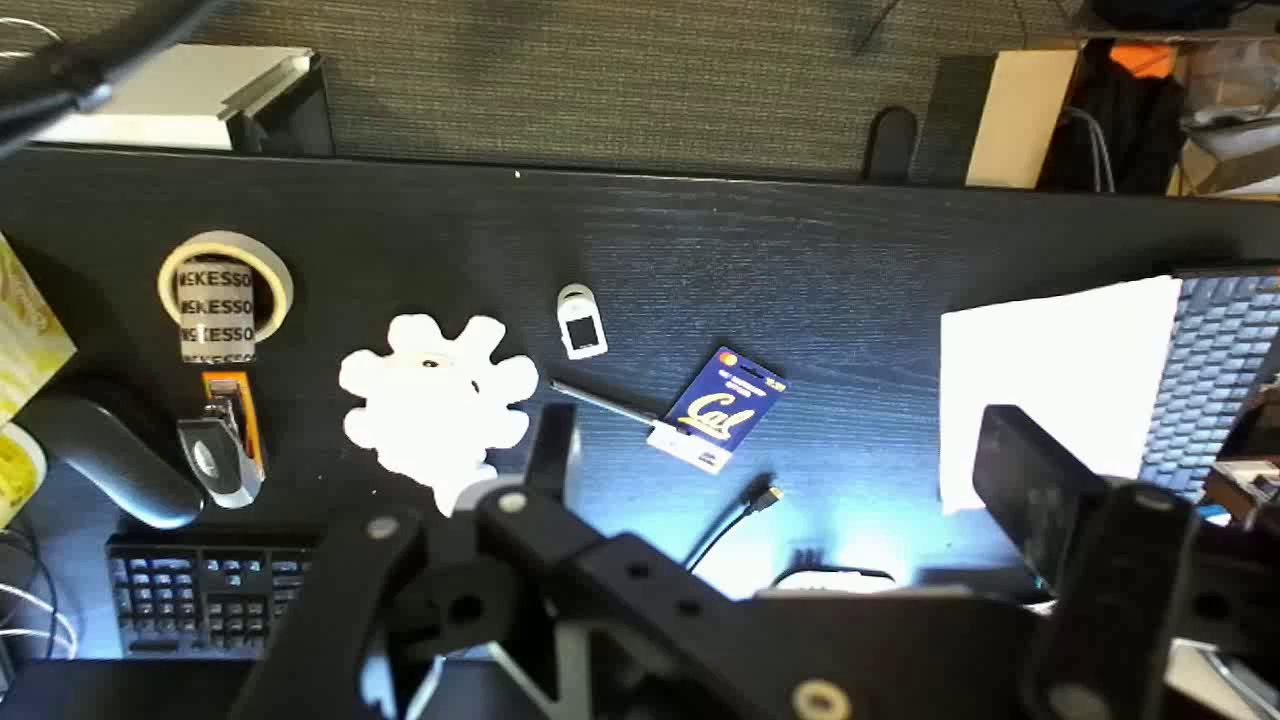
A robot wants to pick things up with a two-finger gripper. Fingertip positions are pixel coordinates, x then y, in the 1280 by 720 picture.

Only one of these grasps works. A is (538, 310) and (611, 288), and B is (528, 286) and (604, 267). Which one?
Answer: A

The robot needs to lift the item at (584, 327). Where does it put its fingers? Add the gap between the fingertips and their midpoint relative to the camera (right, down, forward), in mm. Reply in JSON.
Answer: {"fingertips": [[549, 322], [608, 307]], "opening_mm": 56, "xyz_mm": [-59, -44, 670]}

